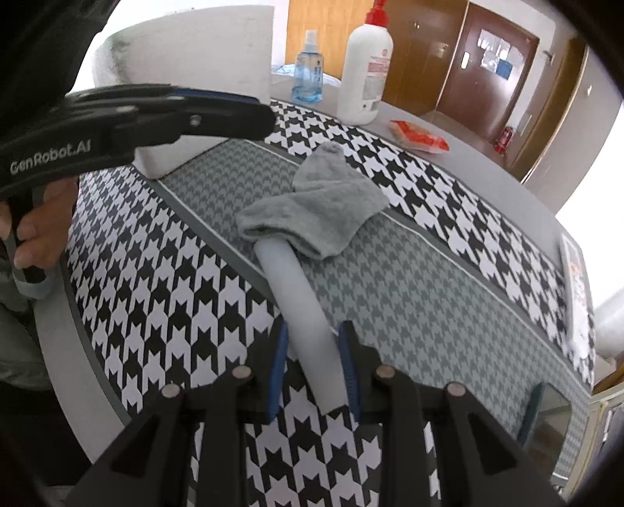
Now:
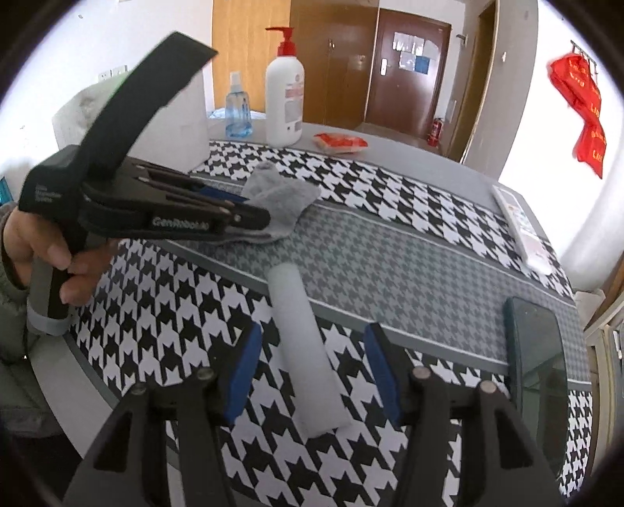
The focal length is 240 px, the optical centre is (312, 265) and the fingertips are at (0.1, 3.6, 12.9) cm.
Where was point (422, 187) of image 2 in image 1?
[496, 217]
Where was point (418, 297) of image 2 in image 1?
[461, 364]
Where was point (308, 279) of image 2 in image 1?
[353, 314]
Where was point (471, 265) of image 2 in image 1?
[521, 332]
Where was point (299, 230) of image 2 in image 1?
[356, 245]
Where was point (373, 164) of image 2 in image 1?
[450, 174]
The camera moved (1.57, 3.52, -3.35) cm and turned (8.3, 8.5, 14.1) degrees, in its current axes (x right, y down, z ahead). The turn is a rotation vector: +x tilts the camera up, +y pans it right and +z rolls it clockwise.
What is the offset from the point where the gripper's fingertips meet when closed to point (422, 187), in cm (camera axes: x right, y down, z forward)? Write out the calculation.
In image 1: (496, 217)
Lens distortion: too large to triangulate
Depth by eye ≈ 28.0 cm
Right of the camera ≈ 14.6 cm
Down from the camera ≈ -10.3 cm
From the fingertips = (right, down, depth) - fingertips = (14.6, -10.3, 28.0) - (0.1, 3.6, 12.9) = (14.5, -13.9, 15.1) cm
Between the fingers? no
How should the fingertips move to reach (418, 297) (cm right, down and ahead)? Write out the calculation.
In image 1: (461, 364)
Lens distortion: too large to triangulate
Depth by eye ≈ 16.2 cm
Right of the camera ≈ 7.7 cm
Down from the camera ≈ 2.3 cm
From the fingertips = (right, down, depth) - fingertips = (7.7, 2.3, 16.2) - (0.1, 3.6, 12.9) = (7.6, -1.3, 3.3) cm
Between the fingers? no
